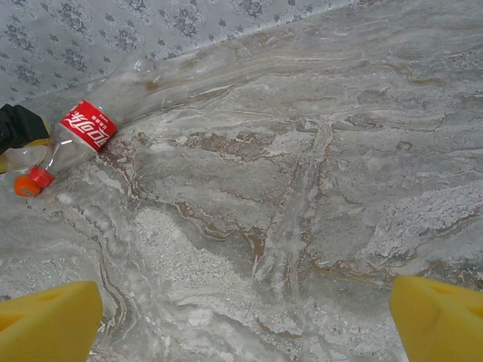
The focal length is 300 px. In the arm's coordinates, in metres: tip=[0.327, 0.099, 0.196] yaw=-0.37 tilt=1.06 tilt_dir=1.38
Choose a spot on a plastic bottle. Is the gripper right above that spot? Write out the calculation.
Plastic bottle: at (79, 136)
Going straight down, the gripper lands at: (316, 343)
Offset right in the picture ~ -0.270 m
Offset up in the picture ~ 0.253 m
Picture right, in the arm's axes = (cos(yaw), sin(yaw)) = (cos(-0.37), sin(-0.37)) = (0.932, -0.362)
Picture up, in the arm's axes = (-sin(yaw), cos(yaw)) = (0.362, 0.932)
Move = offset right * picture right + offset up * picture up = -0.270 * (0.932, -0.362) + 0.253 * (0.362, 0.932) = (-0.160, 0.334) m
Goal = tip + move = (0.327, 0.099) + (-0.160, 0.334) = (0.167, 0.433) m
Distance to move = sqrt((-0.160)**2 + 0.334**2) = 0.370 m
Lined up (within 0.02 m)? 0.370 >= 0.02, so no
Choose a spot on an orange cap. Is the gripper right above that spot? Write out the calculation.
Orange cap: at (27, 188)
Going straight down, the gripper lands at: (316, 343)
Offset right in the picture ~ -0.356 m
Offset up in the picture ~ 0.199 m
Picture right, in the arm's axes = (cos(yaw), sin(yaw)) = (cos(-0.37), sin(-0.37)) = (0.932, -0.362)
Picture up, in the arm's axes = (-sin(yaw), cos(yaw)) = (0.362, 0.932)
Move = offset right * picture right + offset up * picture up = -0.356 * (0.932, -0.362) + 0.199 * (0.362, 0.932) = (-0.260, 0.314) m
Goal = tip + move = (0.327, 0.099) + (-0.260, 0.314) = (0.067, 0.413) m
Distance to move = sqrt((-0.260)**2 + 0.314**2) = 0.408 m
Lined up (within 0.02 m)? 0.408 >= 0.02, so no
